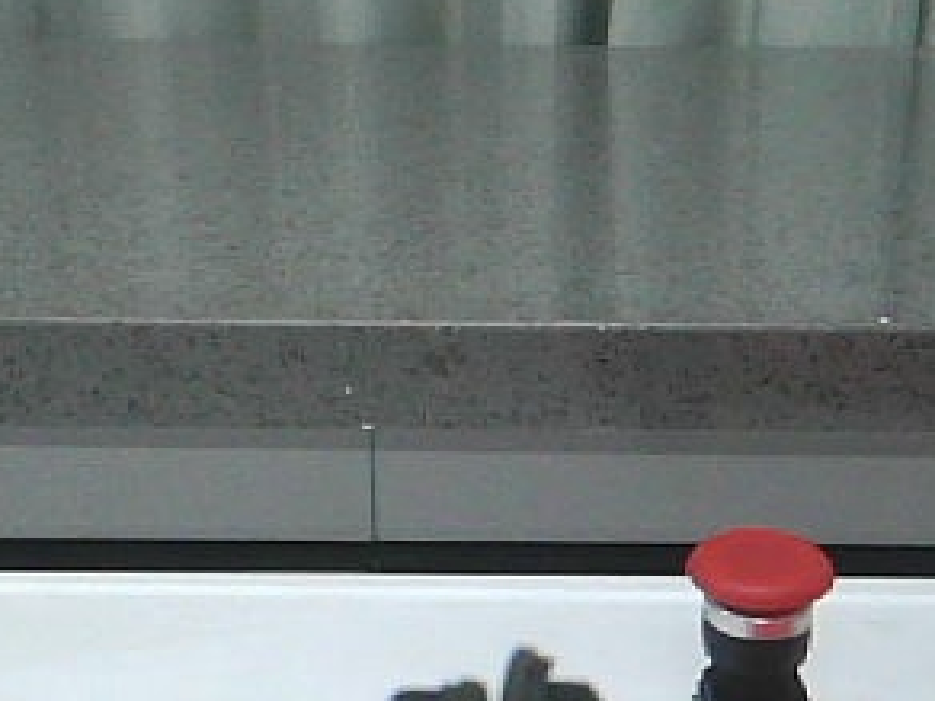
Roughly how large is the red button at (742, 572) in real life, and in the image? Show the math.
Actual size ≈ 3.8 cm
Edges: (690, 572), (834, 572)
Apparent size = 834 - 690 = 144 px
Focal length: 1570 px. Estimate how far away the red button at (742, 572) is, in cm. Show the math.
Distance from the camera = focal length · actual size / apparent size = 1570 · 3.8 / 144 = 41.4 cm
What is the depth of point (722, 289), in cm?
57.7
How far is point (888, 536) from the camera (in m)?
0.581
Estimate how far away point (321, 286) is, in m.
0.580
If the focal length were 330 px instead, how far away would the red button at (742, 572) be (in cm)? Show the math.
Distance from the camera = focal length · actual size / apparent size = 330 · 3.8 / 144 = 8.7 cm
